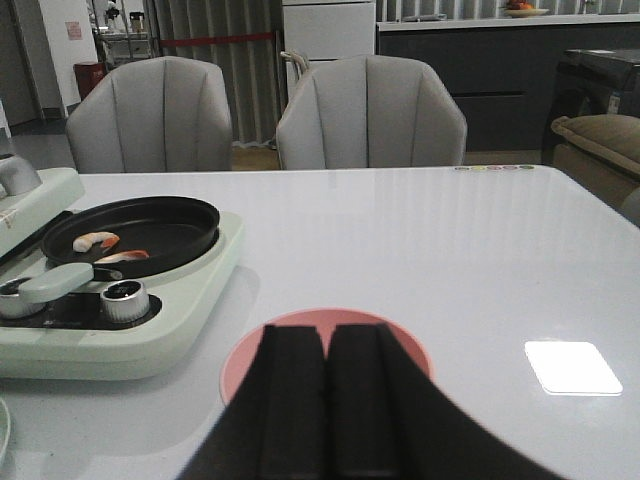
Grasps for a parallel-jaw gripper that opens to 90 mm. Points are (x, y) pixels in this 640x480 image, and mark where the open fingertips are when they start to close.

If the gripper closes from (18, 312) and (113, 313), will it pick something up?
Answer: No

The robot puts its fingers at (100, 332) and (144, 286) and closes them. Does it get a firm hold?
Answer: Yes

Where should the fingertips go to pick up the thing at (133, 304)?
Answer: [[87, 316], [163, 299]]

